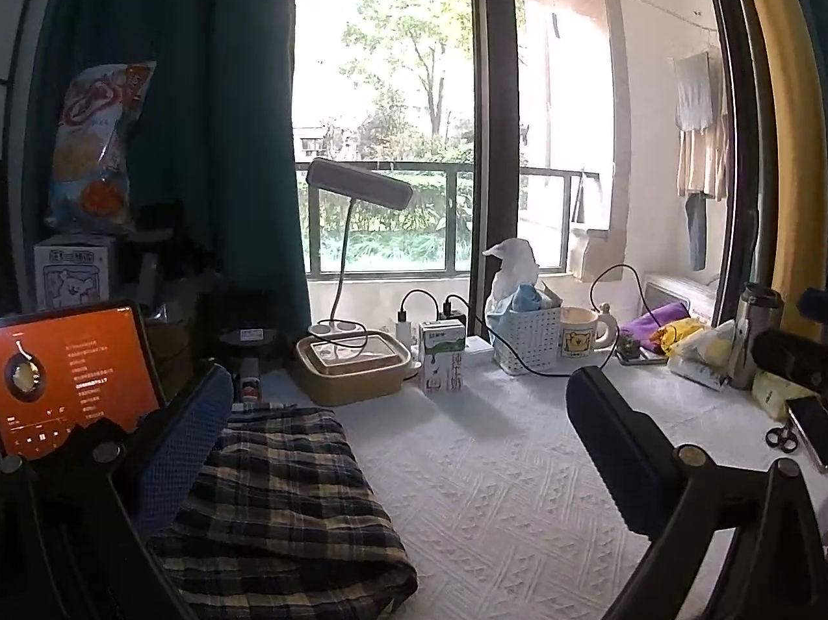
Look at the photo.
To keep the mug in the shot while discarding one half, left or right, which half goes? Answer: left
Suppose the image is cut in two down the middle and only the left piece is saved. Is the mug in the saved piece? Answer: no
